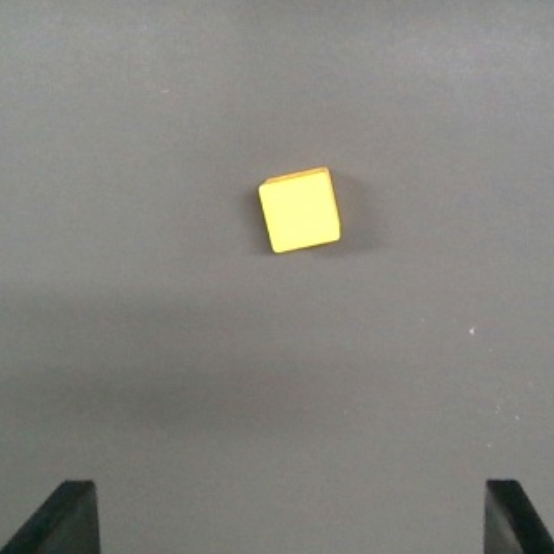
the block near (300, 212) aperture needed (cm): 5
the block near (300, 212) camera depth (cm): 47
